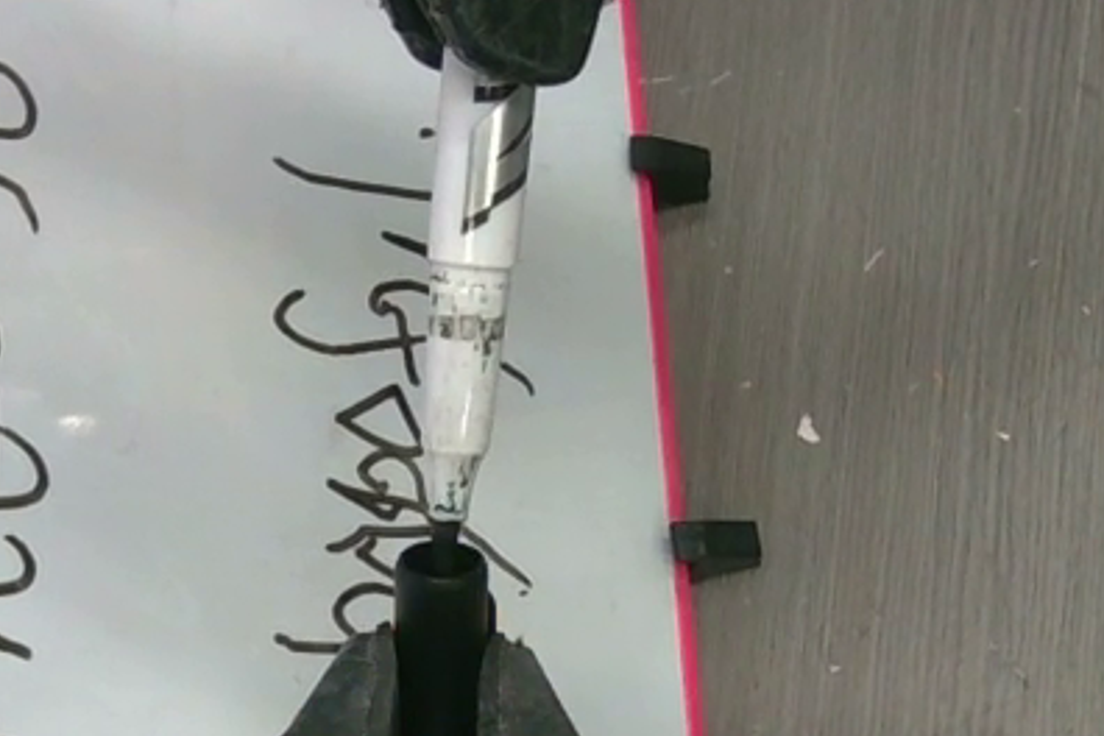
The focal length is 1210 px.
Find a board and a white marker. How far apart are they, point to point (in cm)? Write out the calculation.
Board: at (20, 486), depth ~ 30.4 cm
White marker: at (480, 110), depth ~ 12.2 cm
Gap in the image plane ~ 11.6 cm
Depth gap = 30.4 - 12.2 = 18.2 cm
Total distance = sqrt(gap in the image plane**2 + depth gap**2) = sqrt(11.6**2 + 18.2**2) = 21.6 cm
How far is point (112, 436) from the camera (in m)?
0.318
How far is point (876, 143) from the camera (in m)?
0.431
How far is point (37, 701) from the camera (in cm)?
29.5
